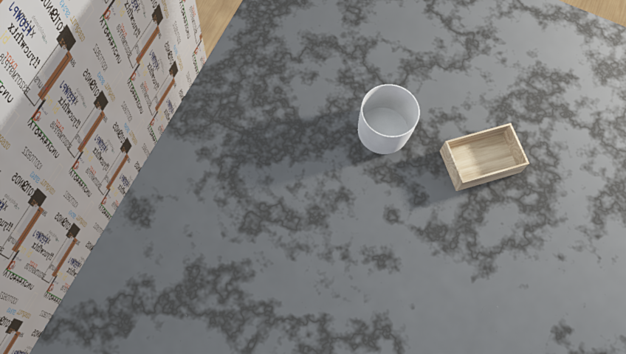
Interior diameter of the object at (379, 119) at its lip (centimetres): 7.0
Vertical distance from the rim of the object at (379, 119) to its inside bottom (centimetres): 5.8
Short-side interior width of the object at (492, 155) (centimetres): 5.4
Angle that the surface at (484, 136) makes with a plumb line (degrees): 1
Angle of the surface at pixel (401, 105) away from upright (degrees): 3
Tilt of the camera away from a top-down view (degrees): 21
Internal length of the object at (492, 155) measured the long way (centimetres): 8.7
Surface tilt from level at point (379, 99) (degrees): 87
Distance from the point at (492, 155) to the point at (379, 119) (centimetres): 15.5
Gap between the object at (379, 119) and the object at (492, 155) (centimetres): 4.3
